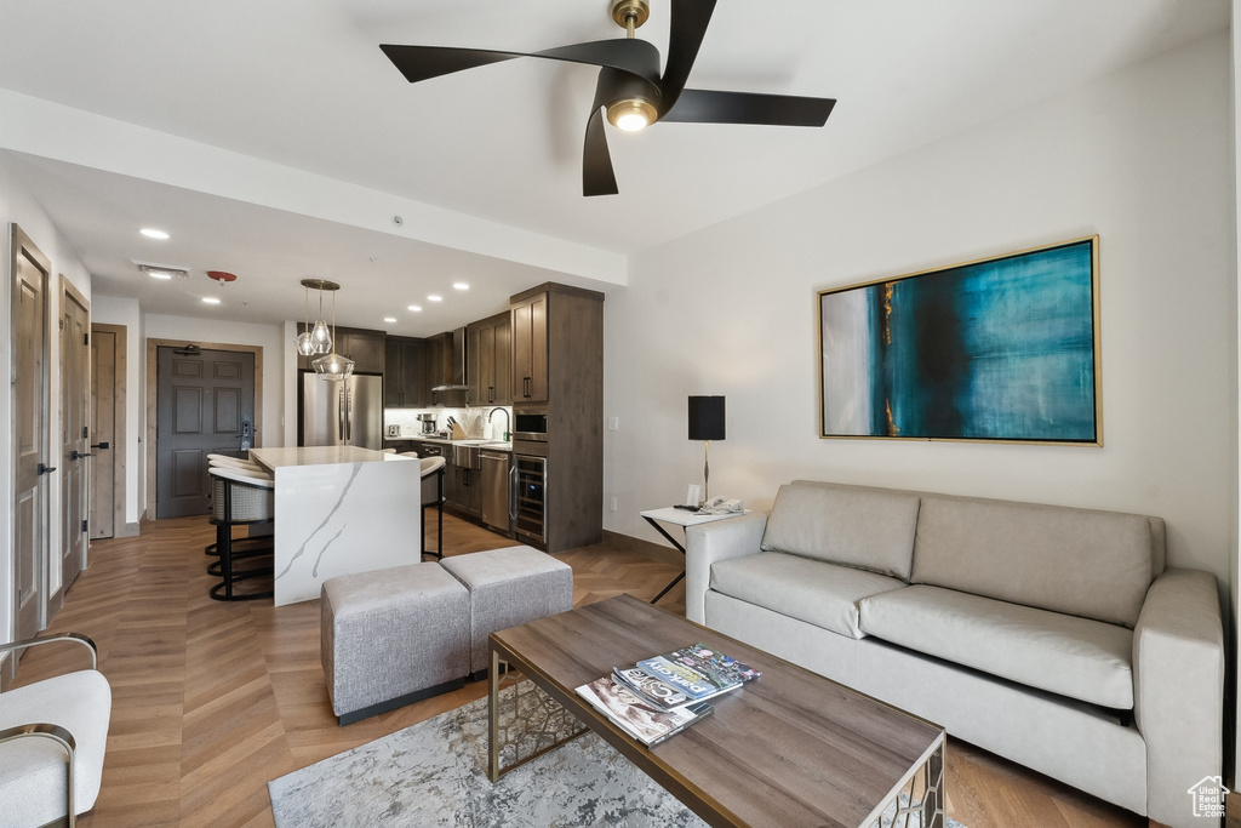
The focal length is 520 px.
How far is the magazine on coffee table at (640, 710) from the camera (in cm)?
131.2
